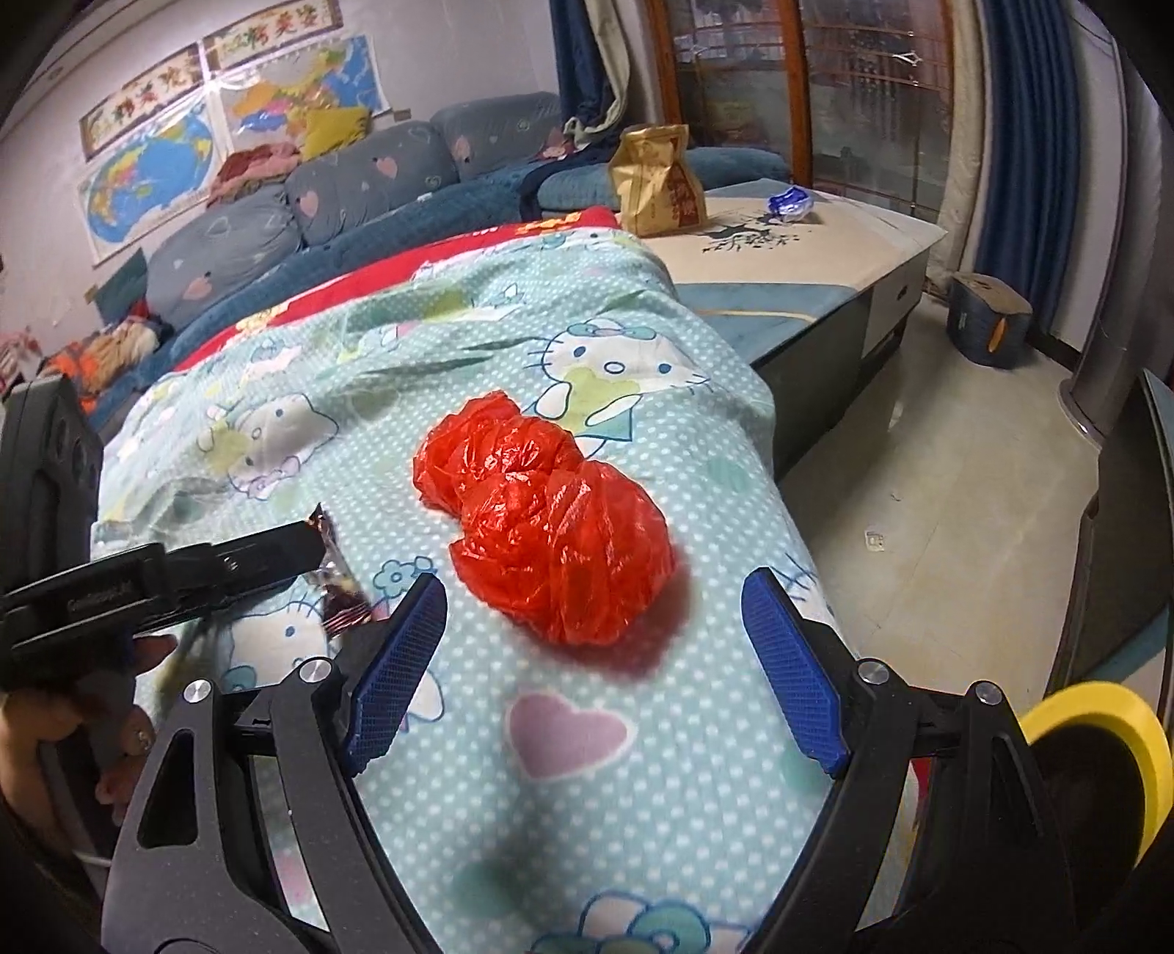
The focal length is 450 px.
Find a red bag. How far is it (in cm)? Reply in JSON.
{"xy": [547, 525], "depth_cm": 12.8}
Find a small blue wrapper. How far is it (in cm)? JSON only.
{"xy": [791, 202], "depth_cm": 87.1}
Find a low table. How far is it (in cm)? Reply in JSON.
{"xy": [844, 243], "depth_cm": 78.5}
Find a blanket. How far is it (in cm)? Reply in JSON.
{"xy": [661, 771], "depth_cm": 10.9}
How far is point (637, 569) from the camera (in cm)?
13.0
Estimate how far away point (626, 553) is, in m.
0.130
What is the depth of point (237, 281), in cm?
166.1
